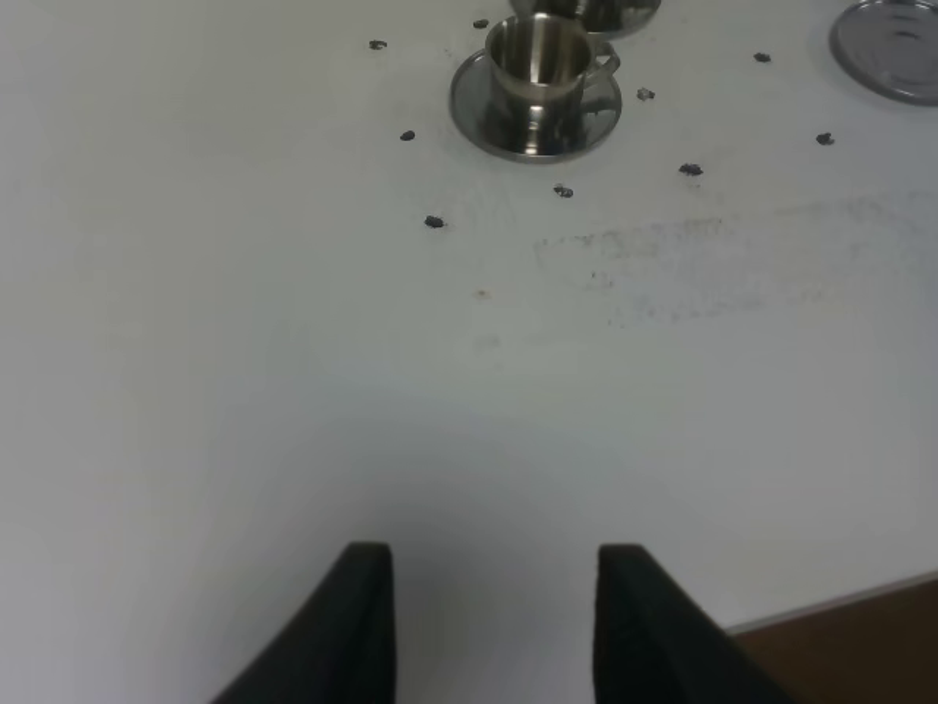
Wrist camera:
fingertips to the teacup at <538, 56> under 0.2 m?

No.

